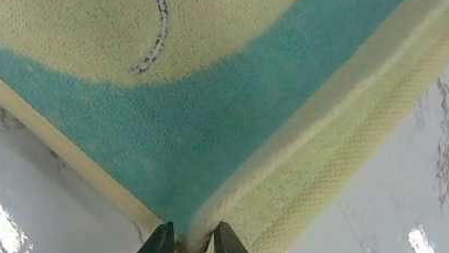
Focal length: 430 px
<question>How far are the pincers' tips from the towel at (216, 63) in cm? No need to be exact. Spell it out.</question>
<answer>Seven centimetres.</answer>
